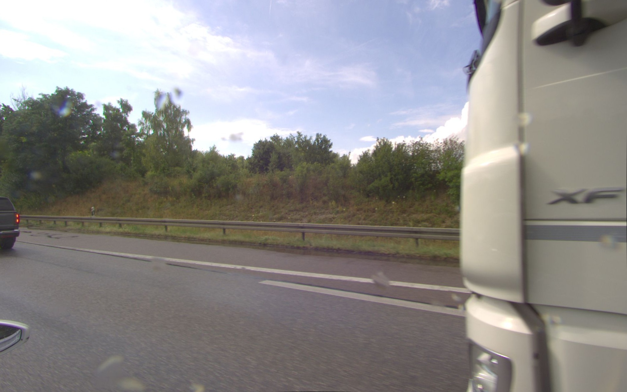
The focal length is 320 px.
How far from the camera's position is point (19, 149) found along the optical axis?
103 ft

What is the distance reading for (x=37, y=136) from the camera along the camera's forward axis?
32979 mm

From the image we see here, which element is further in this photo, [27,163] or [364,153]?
[27,163]

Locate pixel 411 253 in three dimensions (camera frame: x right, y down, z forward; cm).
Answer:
(269, 135, 882)

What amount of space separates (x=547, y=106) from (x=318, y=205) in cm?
1847

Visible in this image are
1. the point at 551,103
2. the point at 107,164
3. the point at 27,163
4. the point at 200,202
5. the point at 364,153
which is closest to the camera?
the point at 551,103

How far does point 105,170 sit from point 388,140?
29619 millimetres

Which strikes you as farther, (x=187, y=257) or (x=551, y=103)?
(x=187, y=257)

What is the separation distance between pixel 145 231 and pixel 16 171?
27.8m

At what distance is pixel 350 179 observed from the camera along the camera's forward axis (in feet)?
62.8

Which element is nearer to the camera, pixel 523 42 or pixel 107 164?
pixel 523 42

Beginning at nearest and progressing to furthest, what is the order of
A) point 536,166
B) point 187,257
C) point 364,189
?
point 536,166, point 187,257, point 364,189

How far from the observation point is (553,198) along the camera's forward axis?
4.09 feet

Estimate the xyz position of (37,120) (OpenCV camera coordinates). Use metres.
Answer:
(-30.50, -8.65, 35.38)

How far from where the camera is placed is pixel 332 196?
1926 cm

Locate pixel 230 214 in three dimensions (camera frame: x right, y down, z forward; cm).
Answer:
(-565, 79, 2173)

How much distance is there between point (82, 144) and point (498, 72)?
40714mm

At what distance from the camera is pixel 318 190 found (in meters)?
20.8

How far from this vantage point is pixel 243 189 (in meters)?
23.0

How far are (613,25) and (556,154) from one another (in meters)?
0.43

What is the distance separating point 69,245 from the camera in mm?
11777

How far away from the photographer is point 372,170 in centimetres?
1828

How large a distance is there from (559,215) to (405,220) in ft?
48.3
